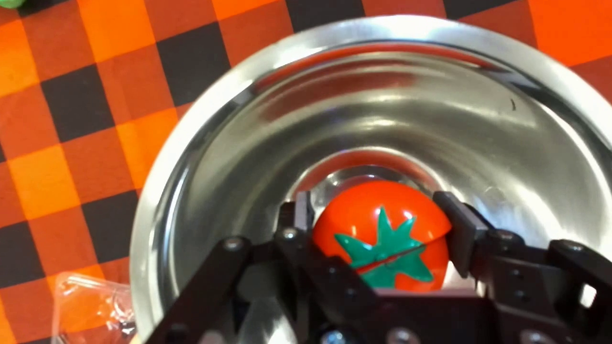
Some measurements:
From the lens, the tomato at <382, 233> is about 13.8 cm away.
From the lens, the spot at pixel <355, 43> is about 12.3 cm away.
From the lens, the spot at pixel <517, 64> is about 11.6 cm away.
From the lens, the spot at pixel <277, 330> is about 17.9 cm away.
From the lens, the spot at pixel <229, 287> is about 9.6 cm away.
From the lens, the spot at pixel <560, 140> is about 13.3 cm away.
